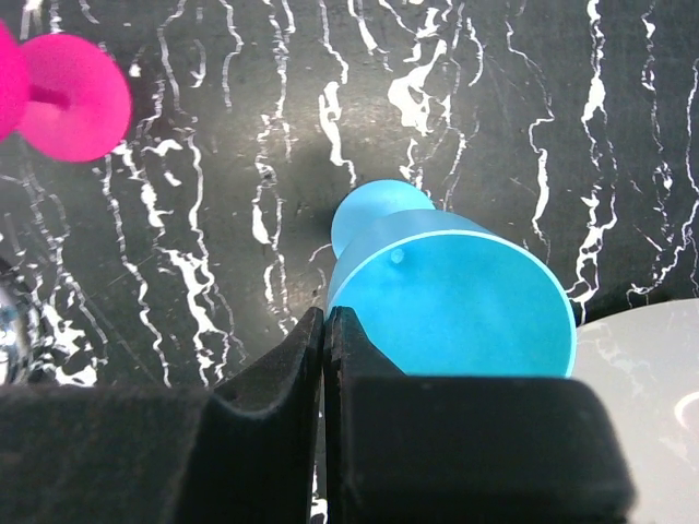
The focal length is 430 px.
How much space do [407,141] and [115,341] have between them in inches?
9.78

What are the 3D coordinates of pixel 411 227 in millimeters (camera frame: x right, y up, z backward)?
(20, 13, -144)

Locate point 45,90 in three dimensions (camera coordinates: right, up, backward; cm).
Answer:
(-17.4, 10.0, -24.2)

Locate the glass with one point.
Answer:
(453, 307)

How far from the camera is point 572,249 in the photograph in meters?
0.313

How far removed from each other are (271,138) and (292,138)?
1.3 cm

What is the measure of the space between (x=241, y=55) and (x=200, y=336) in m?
0.192

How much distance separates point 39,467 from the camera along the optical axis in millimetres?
30

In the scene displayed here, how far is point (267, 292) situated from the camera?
30.4cm

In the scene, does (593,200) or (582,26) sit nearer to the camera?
(582,26)

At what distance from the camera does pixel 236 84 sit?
0.883 feet

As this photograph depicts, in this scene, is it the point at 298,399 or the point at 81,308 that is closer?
the point at 298,399

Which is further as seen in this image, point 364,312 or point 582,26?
point 582,26

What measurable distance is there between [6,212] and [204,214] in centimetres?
12.8

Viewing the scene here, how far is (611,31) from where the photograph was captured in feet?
0.908

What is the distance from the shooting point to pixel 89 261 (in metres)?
0.290

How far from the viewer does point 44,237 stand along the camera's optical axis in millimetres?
284

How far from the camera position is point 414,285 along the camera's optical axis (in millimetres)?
211
